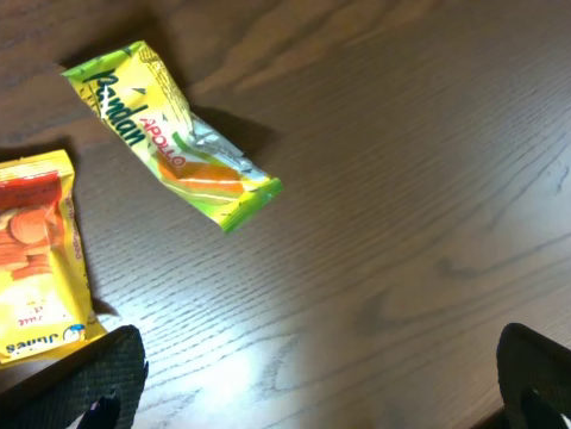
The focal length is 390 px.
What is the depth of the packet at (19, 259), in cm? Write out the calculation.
Actual size ≈ 10.9 cm
Endpoints: (0, 163), (39, 358)
Apparent size = √((39 − 0)² + (358 − 163)²) = 199 px
Depth = focal length × actual size / apparent size = 390 × 10.9 / 199 = 21.4 cm
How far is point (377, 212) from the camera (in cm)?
28.9
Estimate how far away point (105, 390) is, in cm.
7.9
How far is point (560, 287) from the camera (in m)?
0.37
